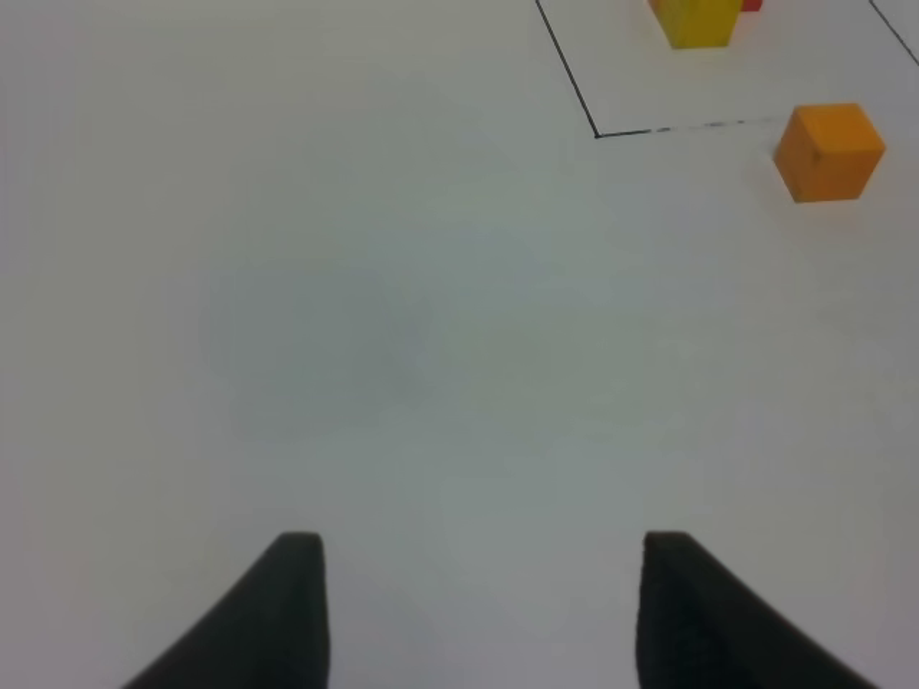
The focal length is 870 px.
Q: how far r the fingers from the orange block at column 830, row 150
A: I estimate 44 centimeters.
